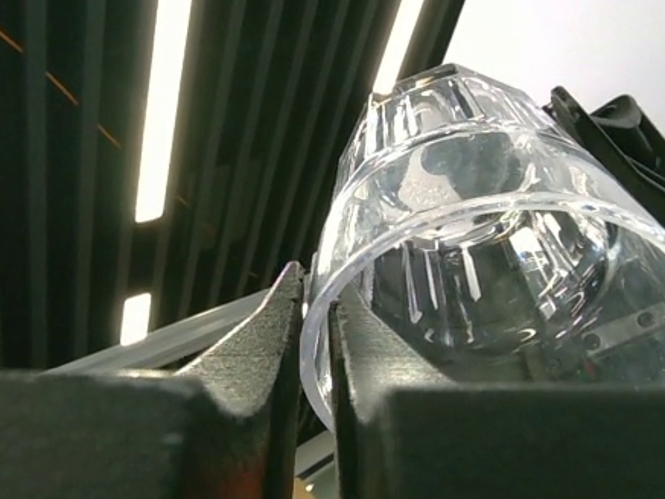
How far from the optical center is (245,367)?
8.8 centimetres

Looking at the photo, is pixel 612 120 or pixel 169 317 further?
pixel 169 317

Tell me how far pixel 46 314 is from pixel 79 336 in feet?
0.558

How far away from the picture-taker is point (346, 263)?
0.124 metres

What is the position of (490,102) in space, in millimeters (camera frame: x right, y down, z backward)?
(44, -41, -164)

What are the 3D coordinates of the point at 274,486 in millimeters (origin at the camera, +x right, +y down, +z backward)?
(-9, 36, -93)

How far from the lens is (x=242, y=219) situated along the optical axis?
8.237 ft

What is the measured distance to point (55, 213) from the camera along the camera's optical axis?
1.945 metres

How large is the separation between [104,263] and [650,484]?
2341mm

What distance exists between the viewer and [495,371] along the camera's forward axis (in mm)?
165

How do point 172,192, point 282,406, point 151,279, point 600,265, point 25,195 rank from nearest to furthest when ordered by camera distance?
point 282,406 < point 600,265 < point 25,195 < point 172,192 < point 151,279

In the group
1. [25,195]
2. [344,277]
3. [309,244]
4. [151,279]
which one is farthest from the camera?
[309,244]

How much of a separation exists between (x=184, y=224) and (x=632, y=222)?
2302 millimetres

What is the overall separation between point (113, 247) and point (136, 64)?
0.725 meters

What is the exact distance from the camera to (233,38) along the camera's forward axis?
1.858m

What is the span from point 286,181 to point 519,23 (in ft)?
6.308

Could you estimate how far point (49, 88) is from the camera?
166.8 centimetres

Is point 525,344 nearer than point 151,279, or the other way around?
point 525,344

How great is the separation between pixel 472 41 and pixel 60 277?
6.117 feet

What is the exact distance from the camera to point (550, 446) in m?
0.034

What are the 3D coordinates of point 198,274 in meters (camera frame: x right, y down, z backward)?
(-0.580, 0.106, -2.588)

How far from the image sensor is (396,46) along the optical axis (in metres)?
2.325

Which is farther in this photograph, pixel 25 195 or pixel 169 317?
pixel 169 317
